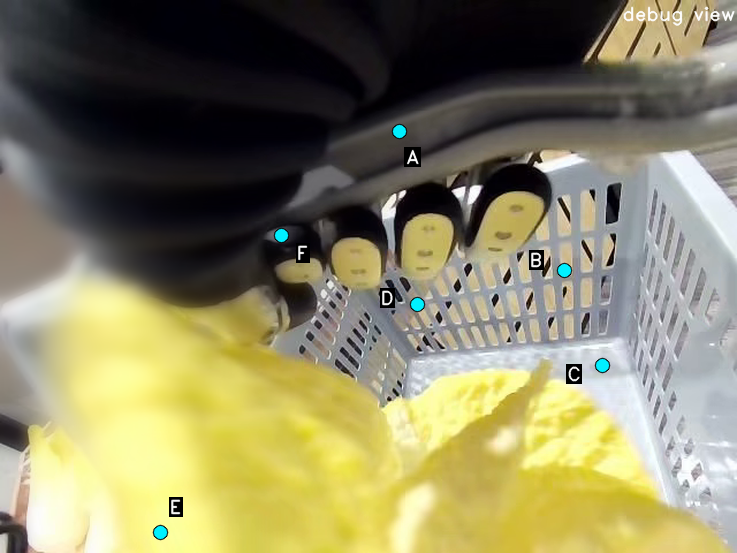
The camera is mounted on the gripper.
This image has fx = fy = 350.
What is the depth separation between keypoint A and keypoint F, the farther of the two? around 1.2 in
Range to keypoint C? around 12.0 in
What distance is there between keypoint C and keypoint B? around 4.0 in
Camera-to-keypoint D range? around 13.9 in
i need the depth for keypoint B around 11.0 in
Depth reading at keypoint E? around 3.3 in
